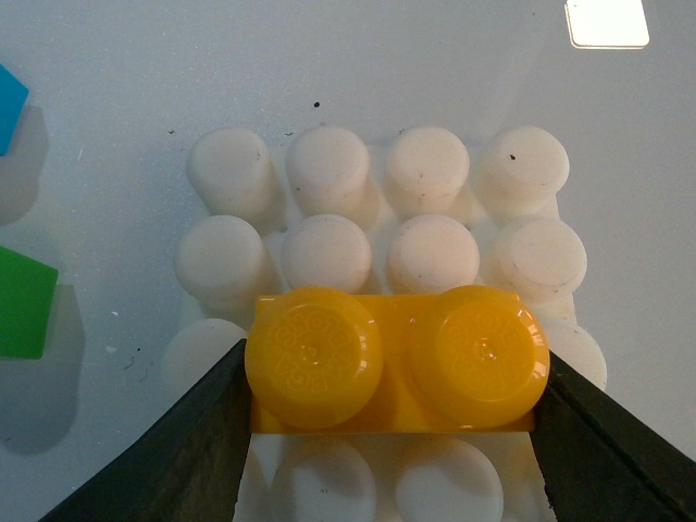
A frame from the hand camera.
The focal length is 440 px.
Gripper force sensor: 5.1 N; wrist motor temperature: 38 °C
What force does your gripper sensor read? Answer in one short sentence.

My gripper force sensor reads 5.1 N.

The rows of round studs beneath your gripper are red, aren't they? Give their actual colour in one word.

White

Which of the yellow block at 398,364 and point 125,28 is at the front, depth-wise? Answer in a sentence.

Comparing the yellow block at 398,364 with point 125,28, the nearer to the camera is the yellow block at 398,364.

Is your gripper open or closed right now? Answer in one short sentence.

My gripper is closed on an object.

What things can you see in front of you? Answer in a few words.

Yellow brick, white studded plate, green and blue pieces, gripper fingers, gray surface.

